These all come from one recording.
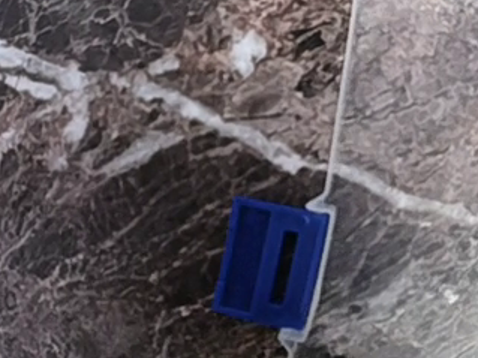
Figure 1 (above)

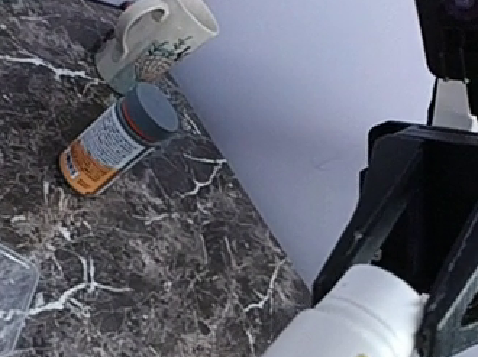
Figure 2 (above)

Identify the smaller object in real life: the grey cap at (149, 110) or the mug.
The grey cap
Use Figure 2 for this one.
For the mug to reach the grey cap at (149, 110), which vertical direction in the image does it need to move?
Down
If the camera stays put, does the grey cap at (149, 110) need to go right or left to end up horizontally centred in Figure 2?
Right
